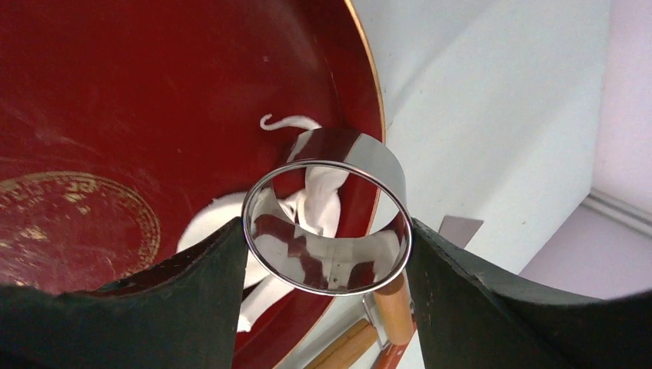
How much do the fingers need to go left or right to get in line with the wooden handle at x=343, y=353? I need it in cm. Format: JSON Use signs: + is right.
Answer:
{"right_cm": 1.3}
